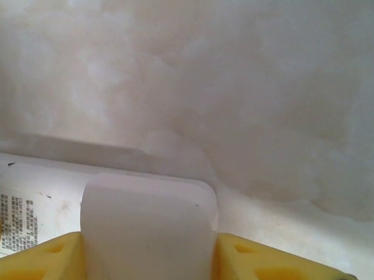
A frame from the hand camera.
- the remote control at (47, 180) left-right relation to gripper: Left
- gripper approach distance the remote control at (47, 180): 3.8 cm
